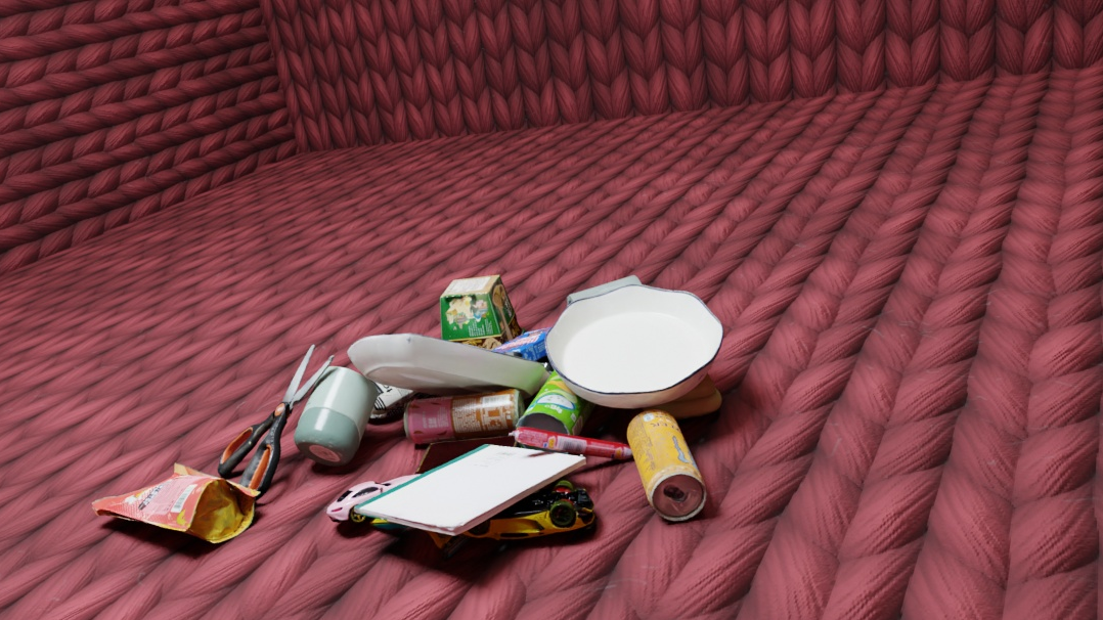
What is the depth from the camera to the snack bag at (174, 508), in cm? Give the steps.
Opposite edges: (96, 500), (237, 535)
Physical span across the line of sight ≈ 17.8 cm
Span in the image = √((237 − 96)² + (535 − 500)²) = 145 px
Focal length ≈ 940 px
Depth = focal length × physical span / span in the image = 940 × 17.8 / 145 = 115.4 cm
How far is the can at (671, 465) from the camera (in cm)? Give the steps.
Opposite edges: (648, 409), (685, 520)
Physical span across the line of sight ≈ 12.3 cm
Span in the image = √((685 − 648)² + (520 − 409)²) = 117 px
Depth = focal length × physical span / span in the image = 940 × 12.3 / 117 = 98.8 cm
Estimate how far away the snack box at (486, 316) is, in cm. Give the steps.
Opposite edges: (441, 329), (522, 329)
Physical span across the line of sight ≈ 12.5 cm
Span in the image = 522 − 441 = 81 px
Depth = focal length × physical span / span in the image = 940 × 12.5 / 81 = 145.1 cm
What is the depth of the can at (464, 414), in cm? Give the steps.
Opposite edges: (403, 424), (523, 410)
Physical span across the line of sight ≈ 15.3 cm
Span in the image = √((523 − 403)² + (424 − 410)²) = 121 px
Depth = focal length × physical span / span in the image = 940 × 15.3 / 121 = 118.9 cm
